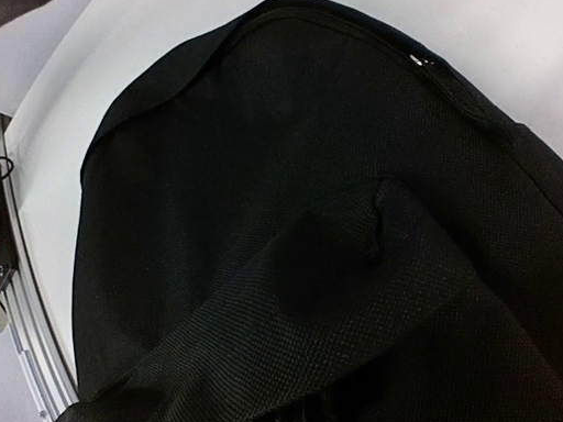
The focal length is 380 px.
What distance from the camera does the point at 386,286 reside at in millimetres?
88

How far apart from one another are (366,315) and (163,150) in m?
0.180

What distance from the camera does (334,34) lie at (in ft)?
0.515

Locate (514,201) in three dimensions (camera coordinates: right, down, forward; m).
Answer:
(0.069, -0.003, 0.099)

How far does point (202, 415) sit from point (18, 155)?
0.562 m

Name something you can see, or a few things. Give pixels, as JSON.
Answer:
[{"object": "student bag", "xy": [284, 218]}]

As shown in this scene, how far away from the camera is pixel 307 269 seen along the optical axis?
98 mm

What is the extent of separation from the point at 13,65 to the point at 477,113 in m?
0.631

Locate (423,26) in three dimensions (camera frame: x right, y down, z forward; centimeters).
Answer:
(10.0, -13.1, 23.4)

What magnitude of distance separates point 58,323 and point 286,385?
1.333 ft

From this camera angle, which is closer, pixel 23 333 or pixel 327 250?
pixel 327 250

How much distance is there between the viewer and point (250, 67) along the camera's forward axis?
0.193 m

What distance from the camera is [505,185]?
0.101 m

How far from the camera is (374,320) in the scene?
82 millimetres

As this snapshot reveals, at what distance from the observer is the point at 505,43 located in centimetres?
20.7

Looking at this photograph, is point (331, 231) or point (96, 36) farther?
point (96, 36)

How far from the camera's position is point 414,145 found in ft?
0.401
